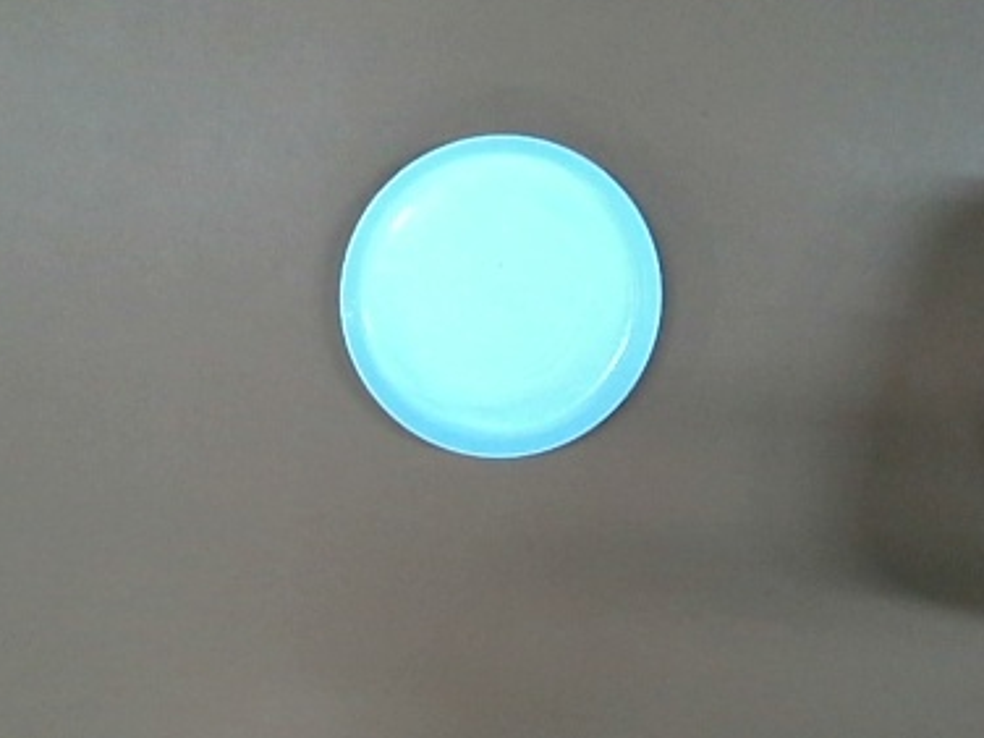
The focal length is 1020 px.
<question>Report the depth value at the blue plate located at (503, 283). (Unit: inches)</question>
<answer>That's 23.5 in.</answer>
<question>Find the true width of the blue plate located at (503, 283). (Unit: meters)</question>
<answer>Approximately 0.185 m.</answer>
